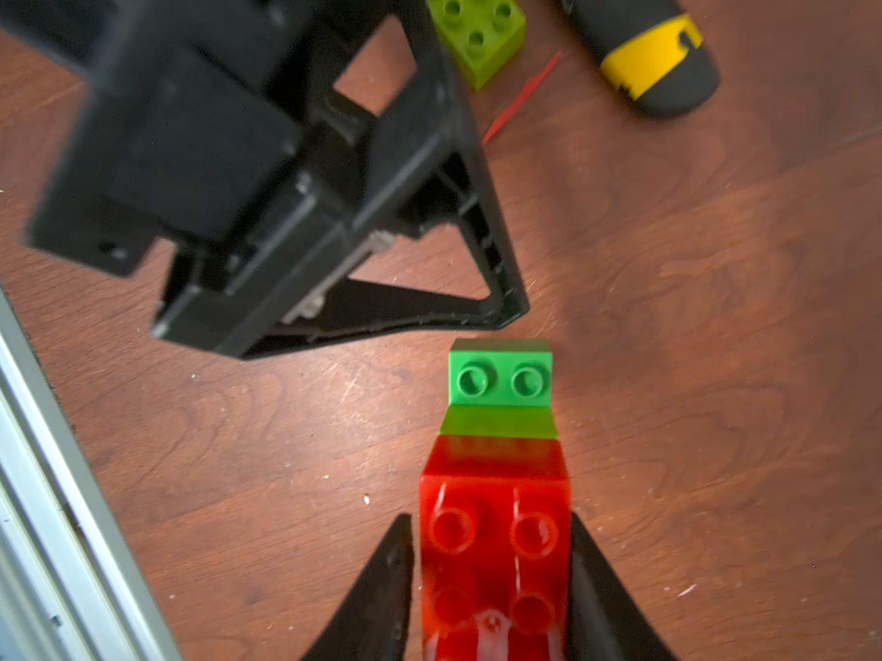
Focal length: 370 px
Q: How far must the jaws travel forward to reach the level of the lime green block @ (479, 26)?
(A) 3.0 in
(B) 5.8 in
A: B
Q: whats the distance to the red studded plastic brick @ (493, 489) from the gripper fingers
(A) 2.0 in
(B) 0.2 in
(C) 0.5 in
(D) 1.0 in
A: D
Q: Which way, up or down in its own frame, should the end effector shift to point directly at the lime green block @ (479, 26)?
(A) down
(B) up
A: B
